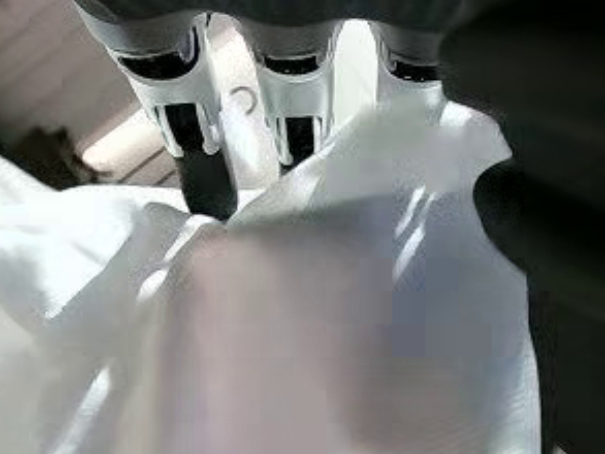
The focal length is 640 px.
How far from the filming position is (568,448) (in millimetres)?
61

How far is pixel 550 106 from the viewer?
52 mm

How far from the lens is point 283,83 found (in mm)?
149

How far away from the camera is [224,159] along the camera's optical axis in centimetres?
16.7

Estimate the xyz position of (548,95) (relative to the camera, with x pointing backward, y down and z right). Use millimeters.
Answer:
(-52, -10, 19)

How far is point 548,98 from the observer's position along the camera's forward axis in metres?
0.052

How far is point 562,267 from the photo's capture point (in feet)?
0.174

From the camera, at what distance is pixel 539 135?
54 mm

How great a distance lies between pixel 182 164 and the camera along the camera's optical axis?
0.164m

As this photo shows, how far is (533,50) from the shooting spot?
0.052m
